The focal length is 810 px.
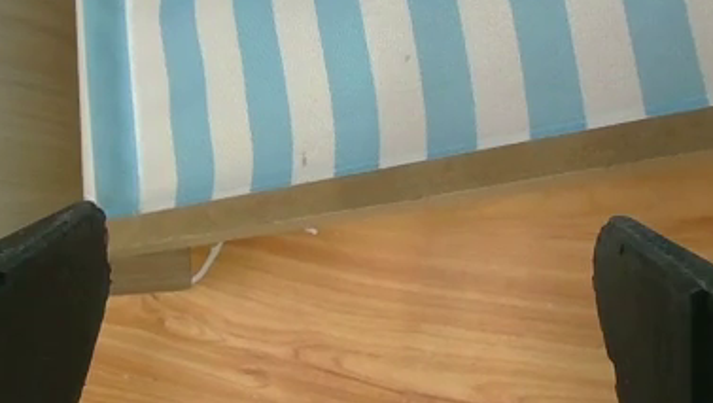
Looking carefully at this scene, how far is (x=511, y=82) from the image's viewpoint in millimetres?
289

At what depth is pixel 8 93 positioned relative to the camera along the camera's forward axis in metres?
0.367

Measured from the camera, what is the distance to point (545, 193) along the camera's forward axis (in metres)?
0.371

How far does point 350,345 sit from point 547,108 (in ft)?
0.600

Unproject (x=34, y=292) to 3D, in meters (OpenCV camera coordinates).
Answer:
(-0.046, 0.013, 0.120)

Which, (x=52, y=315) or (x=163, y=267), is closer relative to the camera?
(x=52, y=315)

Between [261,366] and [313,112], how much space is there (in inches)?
6.69

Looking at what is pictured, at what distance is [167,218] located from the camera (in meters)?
0.318

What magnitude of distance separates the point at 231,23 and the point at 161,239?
9.7 centimetres

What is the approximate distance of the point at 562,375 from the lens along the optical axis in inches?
14.36

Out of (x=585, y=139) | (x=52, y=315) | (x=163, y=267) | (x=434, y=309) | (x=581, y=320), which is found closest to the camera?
(x=52, y=315)

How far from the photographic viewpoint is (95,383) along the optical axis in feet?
1.626

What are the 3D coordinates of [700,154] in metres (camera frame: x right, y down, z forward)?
(0.098, -0.014, 0.228)

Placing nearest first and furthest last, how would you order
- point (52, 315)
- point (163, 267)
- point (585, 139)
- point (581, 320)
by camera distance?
point (52, 315) < point (585, 139) < point (581, 320) < point (163, 267)

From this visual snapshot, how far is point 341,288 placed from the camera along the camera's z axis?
42.0cm

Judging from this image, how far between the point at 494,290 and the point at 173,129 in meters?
0.164

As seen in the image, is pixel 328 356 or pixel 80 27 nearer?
pixel 80 27

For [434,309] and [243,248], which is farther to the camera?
[243,248]

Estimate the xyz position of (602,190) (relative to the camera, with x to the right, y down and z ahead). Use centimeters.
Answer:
(11.0, -0.5, 35.9)

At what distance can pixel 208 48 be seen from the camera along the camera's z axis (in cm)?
35.0

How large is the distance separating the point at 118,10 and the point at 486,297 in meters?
0.217

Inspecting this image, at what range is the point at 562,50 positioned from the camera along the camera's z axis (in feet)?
0.922

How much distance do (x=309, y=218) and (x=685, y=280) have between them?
195mm
